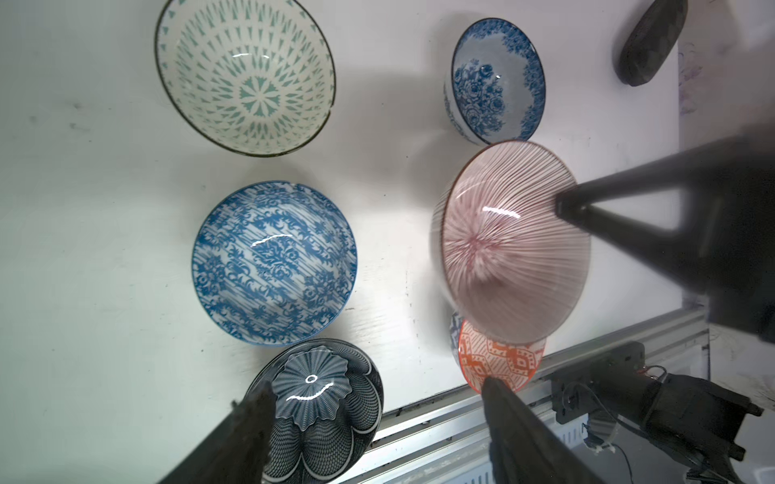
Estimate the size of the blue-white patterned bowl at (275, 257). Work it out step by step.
Real size ≈ 11.7 cm
Opposite edges: (274, 181), (274, 345)
Size in pixels = 345 − 181 = 164 px
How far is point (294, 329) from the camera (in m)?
0.220
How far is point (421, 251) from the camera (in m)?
0.310
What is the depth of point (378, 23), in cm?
28.3
